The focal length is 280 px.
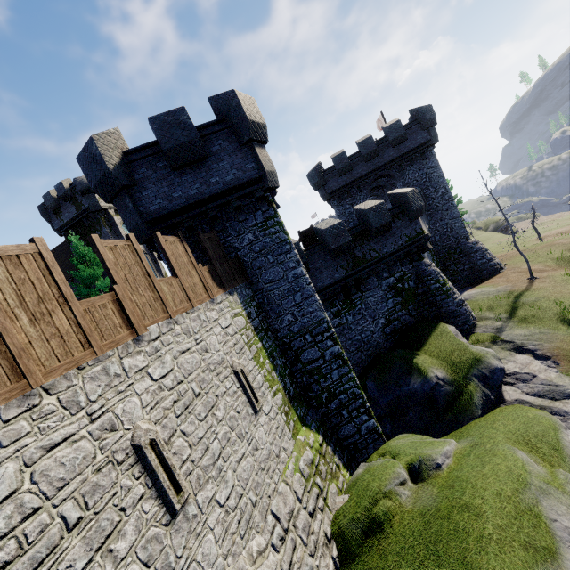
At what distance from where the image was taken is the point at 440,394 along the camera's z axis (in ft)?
45.4

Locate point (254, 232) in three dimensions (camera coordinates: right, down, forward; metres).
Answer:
(-1.25, -2.11, 11.56)

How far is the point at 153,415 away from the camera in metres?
5.38

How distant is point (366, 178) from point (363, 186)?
2.59ft

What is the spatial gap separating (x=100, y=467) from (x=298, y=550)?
5.61 meters

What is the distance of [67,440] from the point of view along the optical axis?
4.03m

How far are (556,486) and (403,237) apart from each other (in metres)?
13.7

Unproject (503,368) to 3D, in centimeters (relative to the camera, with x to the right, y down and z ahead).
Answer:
(1038, 395, 1353)

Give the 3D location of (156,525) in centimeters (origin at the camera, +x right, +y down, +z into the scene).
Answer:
(-209, 391, 463)

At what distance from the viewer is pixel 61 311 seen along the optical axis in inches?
182

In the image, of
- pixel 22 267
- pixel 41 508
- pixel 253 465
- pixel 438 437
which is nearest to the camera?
pixel 41 508

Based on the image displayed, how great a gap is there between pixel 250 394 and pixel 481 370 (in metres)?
11.7

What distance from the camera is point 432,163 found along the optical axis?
25406 mm

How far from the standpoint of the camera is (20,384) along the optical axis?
3.79m

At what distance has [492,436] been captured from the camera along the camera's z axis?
10211 mm

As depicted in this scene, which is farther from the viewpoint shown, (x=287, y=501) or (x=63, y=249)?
(x=63, y=249)

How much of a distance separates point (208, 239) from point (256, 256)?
224 centimetres

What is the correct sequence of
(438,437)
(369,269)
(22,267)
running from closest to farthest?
(22,267), (438,437), (369,269)

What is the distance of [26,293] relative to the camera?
4293 millimetres

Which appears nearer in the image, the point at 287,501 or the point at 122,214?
the point at 287,501

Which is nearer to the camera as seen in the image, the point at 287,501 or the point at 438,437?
the point at 287,501

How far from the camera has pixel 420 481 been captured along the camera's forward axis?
913 cm

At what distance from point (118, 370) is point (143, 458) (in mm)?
1556
